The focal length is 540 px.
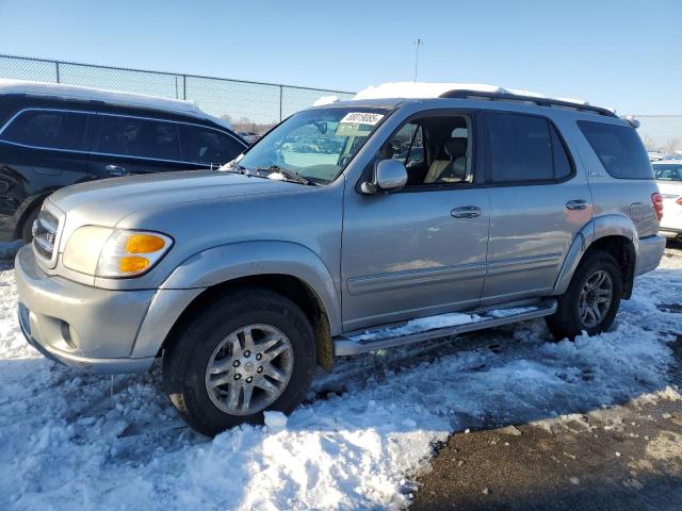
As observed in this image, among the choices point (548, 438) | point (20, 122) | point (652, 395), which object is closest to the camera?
point (548, 438)

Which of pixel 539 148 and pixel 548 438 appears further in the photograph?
pixel 539 148

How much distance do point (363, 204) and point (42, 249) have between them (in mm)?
1874

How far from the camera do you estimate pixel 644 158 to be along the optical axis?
515 cm

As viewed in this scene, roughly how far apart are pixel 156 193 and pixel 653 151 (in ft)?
88.2

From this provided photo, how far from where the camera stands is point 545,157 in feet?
14.3

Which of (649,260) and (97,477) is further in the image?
(649,260)

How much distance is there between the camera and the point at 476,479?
2.85 meters

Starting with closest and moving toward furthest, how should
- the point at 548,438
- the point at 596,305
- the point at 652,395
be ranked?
1. the point at 548,438
2. the point at 652,395
3. the point at 596,305

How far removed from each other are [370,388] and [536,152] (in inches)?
88.7

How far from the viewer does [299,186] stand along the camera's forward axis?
3238mm

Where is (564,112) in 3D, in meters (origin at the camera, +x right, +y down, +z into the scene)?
(1.88, -1.21, 4.59)

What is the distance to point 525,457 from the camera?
3088 millimetres

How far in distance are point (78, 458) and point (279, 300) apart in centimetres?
129

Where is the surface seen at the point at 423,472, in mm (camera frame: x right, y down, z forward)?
(435, 1142, 2869)

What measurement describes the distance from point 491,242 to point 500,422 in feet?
4.06

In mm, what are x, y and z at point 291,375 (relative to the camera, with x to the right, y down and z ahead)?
(-289, 698, 3172)

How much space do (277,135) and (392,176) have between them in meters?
1.42

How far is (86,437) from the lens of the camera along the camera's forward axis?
296cm

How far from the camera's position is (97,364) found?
268 centimetres

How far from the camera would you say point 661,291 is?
6.73m

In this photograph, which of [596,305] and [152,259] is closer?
[152,259]

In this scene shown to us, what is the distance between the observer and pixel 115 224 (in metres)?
2.69
